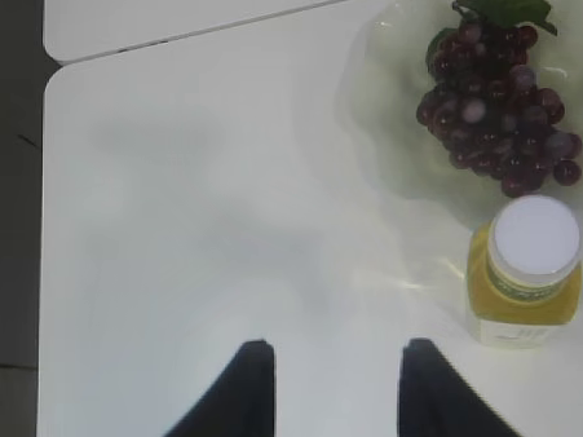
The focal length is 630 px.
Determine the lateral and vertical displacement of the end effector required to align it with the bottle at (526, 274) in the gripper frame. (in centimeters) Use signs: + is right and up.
8.8, -5.5
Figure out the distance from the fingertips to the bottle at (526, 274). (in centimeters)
19.0
